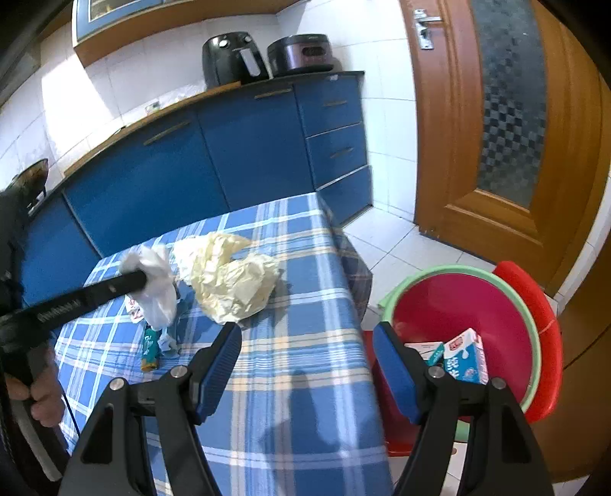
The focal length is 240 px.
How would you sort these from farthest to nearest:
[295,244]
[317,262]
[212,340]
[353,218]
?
1. [353,218]
2. [295,244]
3. [317,262]
4. [212,340]

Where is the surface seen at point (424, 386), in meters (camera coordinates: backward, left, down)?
(-0.065, -0.041, 0.042)

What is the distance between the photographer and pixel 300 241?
0.975 feet

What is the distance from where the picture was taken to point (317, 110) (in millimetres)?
795

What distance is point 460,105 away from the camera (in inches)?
21.44

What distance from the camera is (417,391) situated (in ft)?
0.208

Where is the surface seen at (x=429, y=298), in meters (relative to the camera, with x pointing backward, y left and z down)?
(-0.319, -0.187, 0.052)

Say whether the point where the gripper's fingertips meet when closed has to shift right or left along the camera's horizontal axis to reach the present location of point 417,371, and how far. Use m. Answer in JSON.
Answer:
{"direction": "right", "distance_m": 0.040}

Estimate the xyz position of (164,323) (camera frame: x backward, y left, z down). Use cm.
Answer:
(-18.8, 13.3, 5.6)

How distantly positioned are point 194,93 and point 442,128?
1.009 meters

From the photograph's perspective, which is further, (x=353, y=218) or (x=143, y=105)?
(x=353, y=218)

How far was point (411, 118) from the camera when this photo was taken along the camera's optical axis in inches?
31.56

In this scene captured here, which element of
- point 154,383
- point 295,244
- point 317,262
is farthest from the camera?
point 295,244

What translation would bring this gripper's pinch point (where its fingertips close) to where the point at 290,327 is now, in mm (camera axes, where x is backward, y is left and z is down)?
(-82, 16, 21)

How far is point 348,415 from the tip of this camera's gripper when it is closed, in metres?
0.082

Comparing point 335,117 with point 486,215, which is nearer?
point 486,215

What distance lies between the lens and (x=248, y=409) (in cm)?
16.0

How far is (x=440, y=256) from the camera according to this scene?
0.939 m

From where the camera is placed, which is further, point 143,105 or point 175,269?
point 143,105

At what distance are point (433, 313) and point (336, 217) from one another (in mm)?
881

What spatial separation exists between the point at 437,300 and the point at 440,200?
741mm

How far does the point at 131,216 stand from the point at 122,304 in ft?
1.333

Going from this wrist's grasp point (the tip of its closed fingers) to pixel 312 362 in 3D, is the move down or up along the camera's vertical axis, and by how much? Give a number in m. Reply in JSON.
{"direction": "down", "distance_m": 0.044}

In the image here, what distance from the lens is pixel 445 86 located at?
53.1 cm

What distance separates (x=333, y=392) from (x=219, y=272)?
0.134m

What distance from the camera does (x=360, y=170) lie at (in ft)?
3.644

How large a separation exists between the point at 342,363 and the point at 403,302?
0.493 feet
